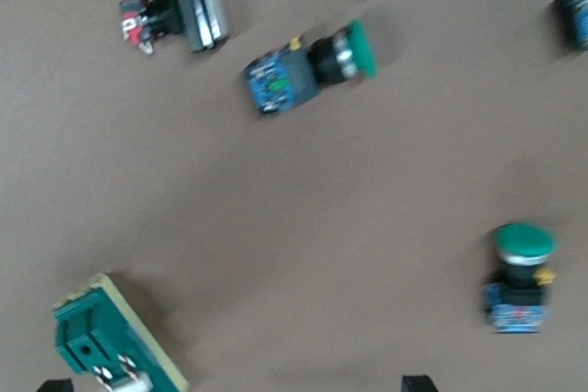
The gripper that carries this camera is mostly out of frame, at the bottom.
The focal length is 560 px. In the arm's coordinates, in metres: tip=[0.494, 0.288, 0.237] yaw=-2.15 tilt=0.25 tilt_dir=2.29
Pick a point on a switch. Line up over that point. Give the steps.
Switch: pixel (116, 348)
Going straight down, the gripper lands at: (279, 151)
Error right in the image: about -0.117 m
Error up in the image: about -0.135 m
Image right, in the arm's axes = (cos(yaw), sin(yaw)) = (cos(-2.15), sin(-2.15)) = (-0.547, -0.837)
Image up, in the arm's axes = (-sin(yaw), cos(yaw)) = (0.837, -0.547)
Move = error right * image right + error up * image up = -0.117 * (-0.547, -0.837) + (-0.135) * (0.837, -0.547) = (-0.049, 0.172) m
Target = tip + move = (0.494, 0.288) + (-0.049, 0.172) = (0.445, 0.460) m
Length of the move = sqrt((-0.049)^2 + 0.172^2) = 0.179 m
Lined up to begin with (within 0.02 m)? 0.179 >= 0.02, so no
